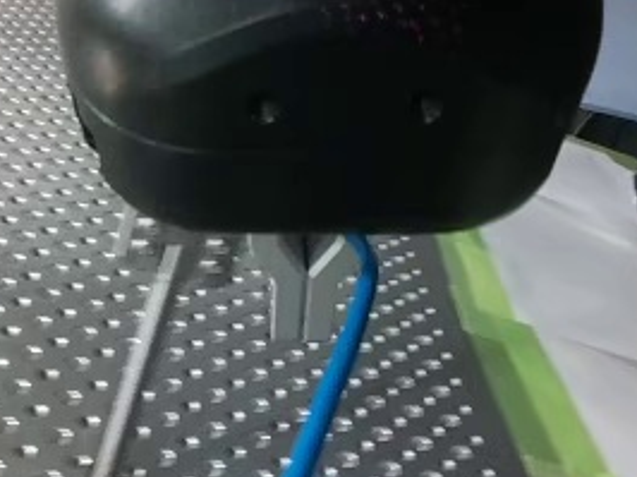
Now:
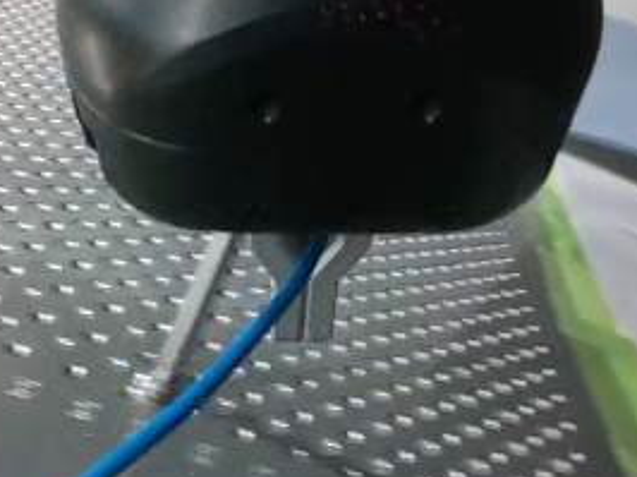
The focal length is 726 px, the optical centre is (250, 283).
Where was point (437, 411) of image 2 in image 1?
[358, 453]
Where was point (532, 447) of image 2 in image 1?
[447, 472]
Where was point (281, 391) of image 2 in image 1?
[214, 469]
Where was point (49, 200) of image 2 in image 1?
out of view
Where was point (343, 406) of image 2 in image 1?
[274, 470]
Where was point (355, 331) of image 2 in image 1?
[276, 378]
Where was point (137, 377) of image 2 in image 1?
out of view
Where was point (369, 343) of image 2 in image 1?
[290, 389]
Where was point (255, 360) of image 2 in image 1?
[185, 438]
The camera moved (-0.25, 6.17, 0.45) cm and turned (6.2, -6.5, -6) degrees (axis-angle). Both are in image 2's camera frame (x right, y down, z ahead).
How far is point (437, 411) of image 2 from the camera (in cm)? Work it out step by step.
In image 1: (358, 453)
Lens distortion: small
Corrected for the turn = (358, 453) rotated by (-6.2, 6.5, 6) degrees = (425, 559)
Shift in y = 559 - 411 = 148 px
Pixels from centre = 559 - 283 = 276 px
Depth = (focal length × move down - pixels from centre × move ahead) / shift = (726 × 6.17 - 276 × 0.45) / 148 = (4479.42 - 124.2) / 148 = 4355.22 / 148 = 29.4 cm
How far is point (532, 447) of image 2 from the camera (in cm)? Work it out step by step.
In image 1: (447, 472)
Lens distortion: small
Corrected for the turn = (447, 472) rotated by (-6.2, 6.5, 6) degrees = (521, 594)
Shift in y = 594 - 447 = 147 px
Pixels from centre = 594 - 283 = 311 px
Depth = (focal length × move down - pixels from centre × move ahead) / shift = (726 × 6.17 - 311 × 0.45) / 147 = (4479.42 - 139.95) / 147 = 4339.47 / 147 = 29.5 cm
